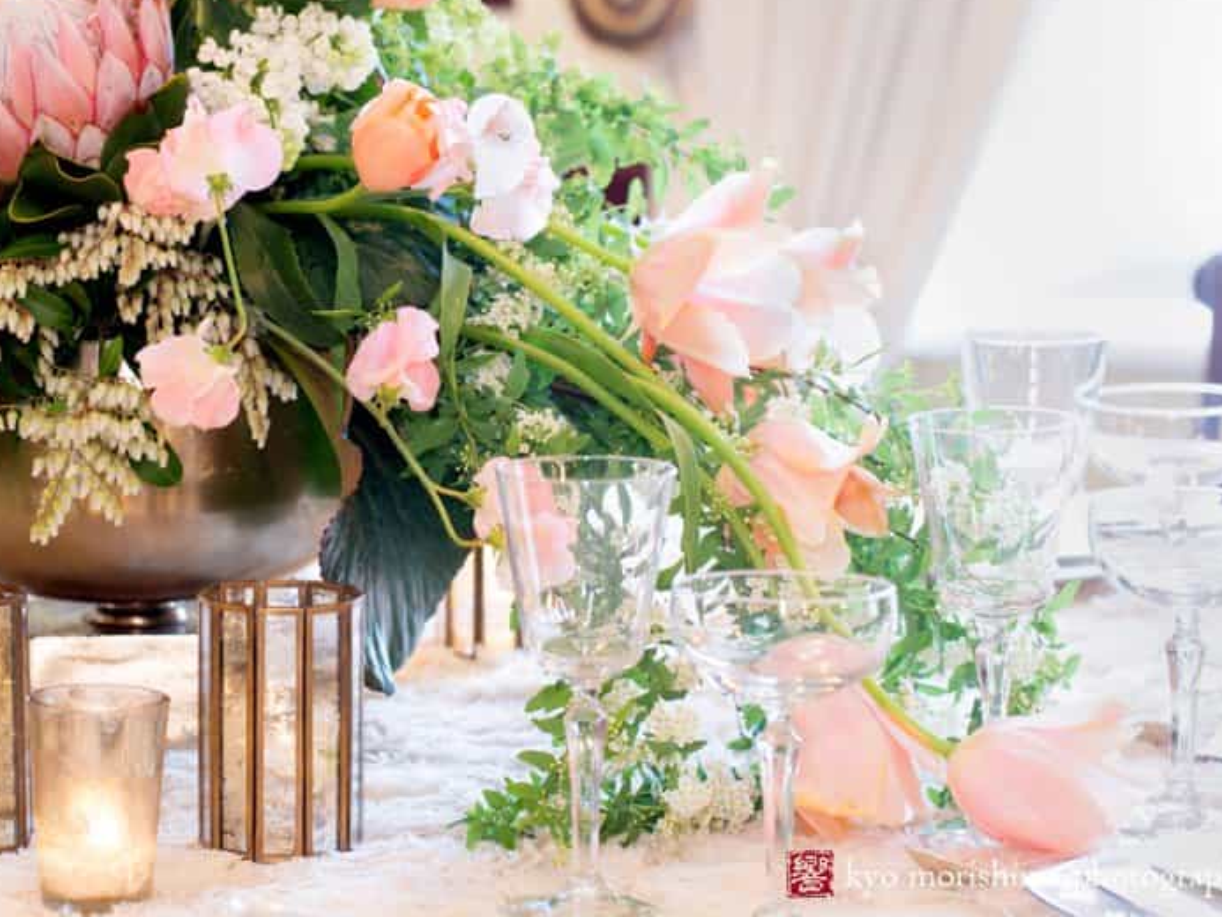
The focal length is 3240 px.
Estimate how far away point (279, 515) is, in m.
1.60
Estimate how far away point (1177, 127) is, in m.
3.86
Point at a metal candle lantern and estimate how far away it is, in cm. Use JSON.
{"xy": [281, 720], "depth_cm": 146.0}
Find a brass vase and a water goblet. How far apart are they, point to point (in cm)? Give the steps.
Brass vase: at (136, 551), depth ≈ 158.7 cm
Water goblet: at (993, 521), depth ≈ 142.9 cm
Gap in the image plane ≈ 39.0 cm
Depth gap = 158.7 − 142.9 = 15.8 cm
Total distance = √(gap in the image plane² + depth gap²) = √(39.0² + 15.8²) = 42.1 cm
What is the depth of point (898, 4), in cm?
394.6
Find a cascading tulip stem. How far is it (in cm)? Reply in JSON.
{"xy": [630, 367], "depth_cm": 151.5}
